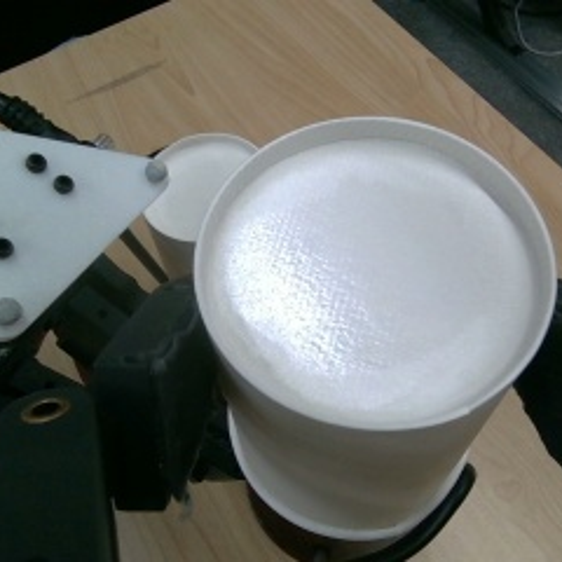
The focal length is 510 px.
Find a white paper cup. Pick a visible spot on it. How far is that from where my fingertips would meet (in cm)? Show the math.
Where the fingertips would meet: at (361, 319), depth ≈ 11.2 cm
White paper cup: at (375, 277), depth ≈ 8.3 cm
Forward = object depth − fingertip depth = 8.3 − 11.2 = -2.9 cm
Right of the fingertips ≈ 0.0 cm
Down from the fingertips ≈ -0.9 cm
Total distance = √(forward² + right² + down²) = √((-2.9)² + 0.0² + (-0.9)²) = 3.0 cm
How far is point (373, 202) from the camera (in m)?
0.089
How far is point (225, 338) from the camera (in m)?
0.079
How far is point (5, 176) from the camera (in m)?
0.111
